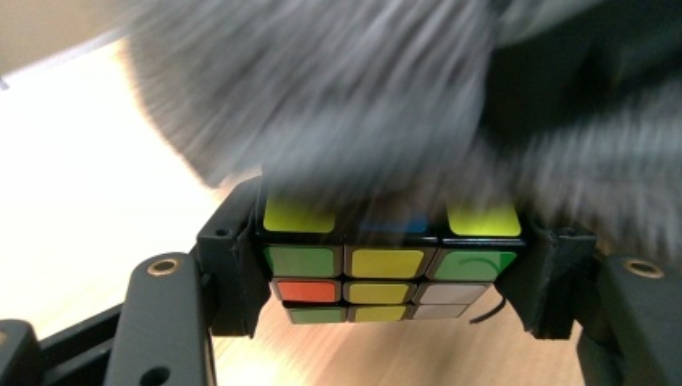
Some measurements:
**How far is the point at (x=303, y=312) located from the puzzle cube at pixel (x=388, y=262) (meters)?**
Close to 0.040 meters.

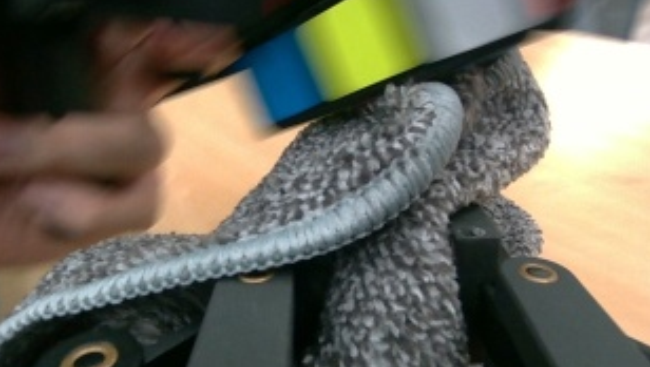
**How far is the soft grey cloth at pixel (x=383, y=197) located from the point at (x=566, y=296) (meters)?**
Close to 0.030 meters.

